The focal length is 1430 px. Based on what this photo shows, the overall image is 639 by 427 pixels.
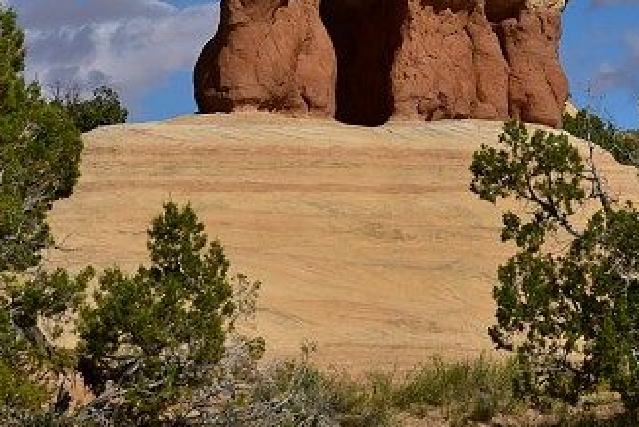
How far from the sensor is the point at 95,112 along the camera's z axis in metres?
47.4

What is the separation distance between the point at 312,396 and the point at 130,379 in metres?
2.07

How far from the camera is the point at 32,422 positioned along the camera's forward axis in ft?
45.6

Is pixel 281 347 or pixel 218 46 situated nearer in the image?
pixel 281 347

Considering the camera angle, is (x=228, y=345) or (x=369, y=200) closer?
(x=228, y=345)

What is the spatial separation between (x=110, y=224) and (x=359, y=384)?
778cm

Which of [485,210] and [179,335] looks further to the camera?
[485,210]

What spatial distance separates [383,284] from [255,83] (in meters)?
8.36

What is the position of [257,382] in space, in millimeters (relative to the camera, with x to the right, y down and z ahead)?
(-628, 1757, 15288)

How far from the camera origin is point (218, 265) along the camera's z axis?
1477cm

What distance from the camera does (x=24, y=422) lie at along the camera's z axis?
1390cm

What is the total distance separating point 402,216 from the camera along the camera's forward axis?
26.4m

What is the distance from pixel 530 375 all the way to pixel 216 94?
19.0 m

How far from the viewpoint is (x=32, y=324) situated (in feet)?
45.6

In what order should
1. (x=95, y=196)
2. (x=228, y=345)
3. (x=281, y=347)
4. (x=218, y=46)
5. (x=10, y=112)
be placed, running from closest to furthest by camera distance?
(x=10, y=112) → (x=228, y=345) → (x=281, y=347) → (x=95, y=196) → (x=218, y=46)

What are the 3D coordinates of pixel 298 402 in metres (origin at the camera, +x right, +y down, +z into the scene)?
(-0.20, 1.95, 15.15)

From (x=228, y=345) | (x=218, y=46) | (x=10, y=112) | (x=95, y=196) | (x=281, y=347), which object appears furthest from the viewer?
(x=218, y=46)

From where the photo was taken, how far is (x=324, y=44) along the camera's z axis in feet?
108

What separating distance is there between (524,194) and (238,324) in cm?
829

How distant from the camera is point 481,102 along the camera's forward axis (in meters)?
35.4

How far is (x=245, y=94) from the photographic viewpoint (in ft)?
103

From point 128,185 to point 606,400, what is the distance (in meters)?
11.9

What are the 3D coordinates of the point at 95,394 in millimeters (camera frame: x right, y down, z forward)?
(-2208, 1785, 14760)
